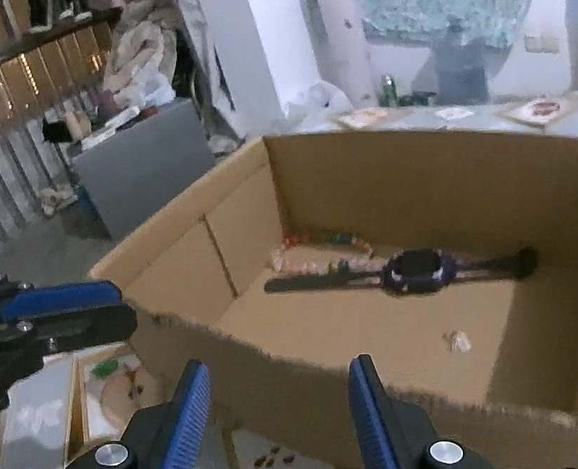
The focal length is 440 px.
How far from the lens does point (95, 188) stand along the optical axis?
5.230ft

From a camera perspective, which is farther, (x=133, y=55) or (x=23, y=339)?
(x=133, y=55)

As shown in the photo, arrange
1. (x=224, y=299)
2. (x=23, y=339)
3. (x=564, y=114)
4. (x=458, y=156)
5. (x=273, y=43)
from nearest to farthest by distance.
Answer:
1. (x=23, y=339)
2. (x=458, y=156)
3. (x=224, y=299)
4. (x=564, y=114)
5. (x=273, y=43)

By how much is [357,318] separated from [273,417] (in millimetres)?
131

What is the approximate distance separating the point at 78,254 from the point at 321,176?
1653 mm

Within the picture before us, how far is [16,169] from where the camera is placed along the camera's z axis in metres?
2.264

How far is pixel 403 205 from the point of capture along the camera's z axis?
36.7cm

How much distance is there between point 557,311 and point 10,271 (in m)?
2.230

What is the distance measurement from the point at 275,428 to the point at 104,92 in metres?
2.076

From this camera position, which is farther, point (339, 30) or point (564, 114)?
point (339, 30)

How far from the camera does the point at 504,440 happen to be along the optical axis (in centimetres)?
13.1

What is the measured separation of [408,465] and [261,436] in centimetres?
21.8

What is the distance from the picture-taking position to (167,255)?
33.1 cm

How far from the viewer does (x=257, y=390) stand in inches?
8.50

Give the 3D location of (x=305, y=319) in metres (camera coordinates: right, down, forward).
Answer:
(0.014, 0.069, 0.352)

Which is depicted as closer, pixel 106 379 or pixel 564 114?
pixel 106 379

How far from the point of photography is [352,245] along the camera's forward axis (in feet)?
1.353

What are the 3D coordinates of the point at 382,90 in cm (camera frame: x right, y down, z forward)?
(49.7, -77.4, 220.2)

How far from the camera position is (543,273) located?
312 mm

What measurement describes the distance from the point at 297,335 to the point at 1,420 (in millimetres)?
308

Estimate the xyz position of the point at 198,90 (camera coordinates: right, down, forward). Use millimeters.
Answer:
(-459, -751, 2135)

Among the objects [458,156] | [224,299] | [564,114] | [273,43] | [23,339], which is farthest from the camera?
[273,43]

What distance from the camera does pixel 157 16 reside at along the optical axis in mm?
2023
